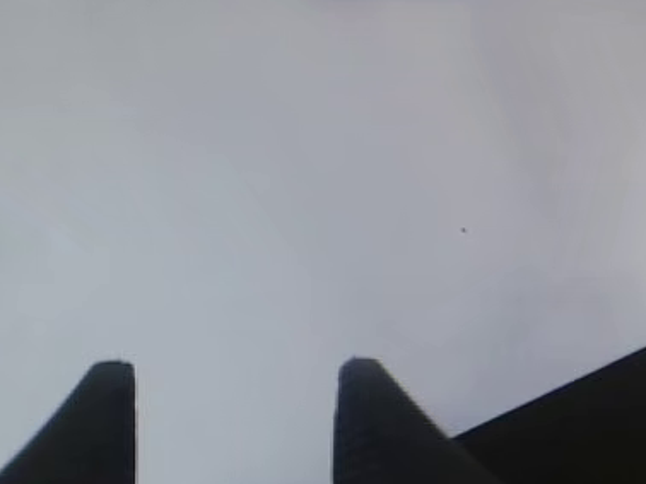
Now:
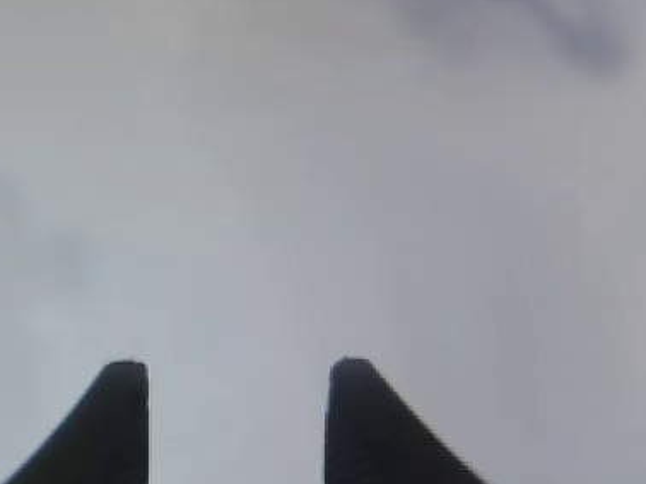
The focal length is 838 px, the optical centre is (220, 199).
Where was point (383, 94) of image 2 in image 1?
out of view
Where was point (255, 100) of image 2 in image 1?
[34, 1]
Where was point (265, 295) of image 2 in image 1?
[65, 205]
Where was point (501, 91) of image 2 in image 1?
out of view
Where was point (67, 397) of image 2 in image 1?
out of view
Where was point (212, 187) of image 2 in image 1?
out of view
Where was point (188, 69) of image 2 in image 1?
out of view
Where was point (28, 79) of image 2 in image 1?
out of view
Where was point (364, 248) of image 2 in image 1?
[162, 149]
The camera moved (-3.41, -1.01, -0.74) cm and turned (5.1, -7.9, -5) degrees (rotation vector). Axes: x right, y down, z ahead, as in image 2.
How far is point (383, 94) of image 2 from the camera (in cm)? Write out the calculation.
Same point in image 1: out of view, so can't triangulate
Depth by eye ~ 33.3 cm
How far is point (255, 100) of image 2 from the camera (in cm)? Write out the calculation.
Same point in image 1: (34, 1)
Lens distortion: small
With the camera's turn undone = (34, 1) rotated by (-5.1, 7.9, 5) degrees = (168, 71)
Disparity in x = 168 - 255 = -87 px
Pixels from centre = 168 - 220 = -52 px
Depth = (focal length * move right - pixels from centre * move ahead) / disparity = (838 * (-3.41) - (-52) * (-0.74)) / (-87) = (-2857.58 - 38.48) / (-87) = -2896.06 / (-87) = 33.3 cm
